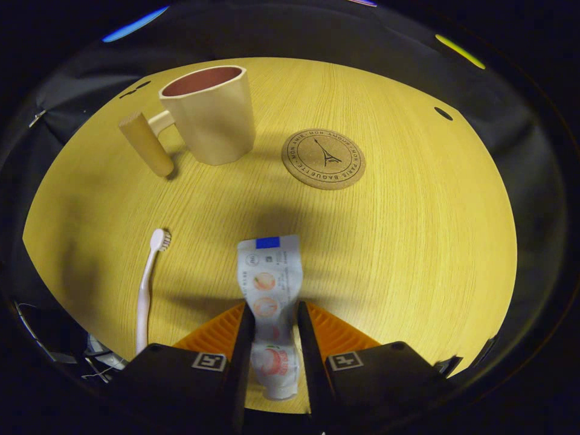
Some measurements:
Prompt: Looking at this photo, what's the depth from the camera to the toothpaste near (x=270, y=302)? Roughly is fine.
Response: 0.13 m.

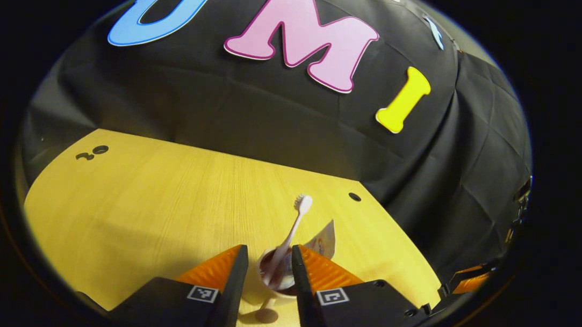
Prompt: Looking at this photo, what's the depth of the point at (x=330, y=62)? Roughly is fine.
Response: 0.37 m.

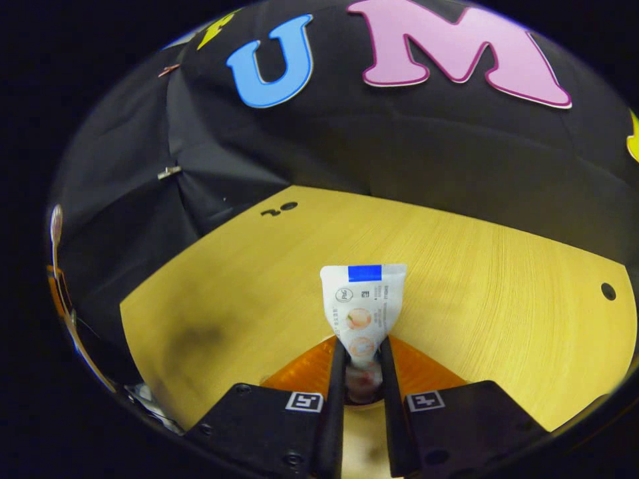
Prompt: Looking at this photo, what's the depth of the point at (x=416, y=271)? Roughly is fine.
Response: 0.31 m.

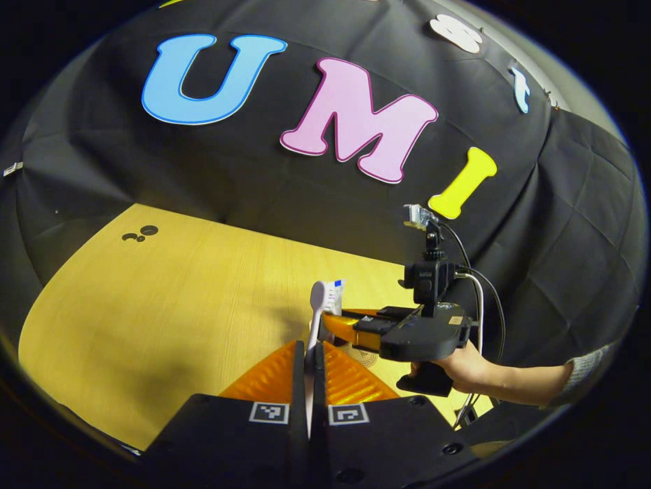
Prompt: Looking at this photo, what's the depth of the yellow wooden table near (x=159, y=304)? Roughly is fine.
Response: 0.32 m.

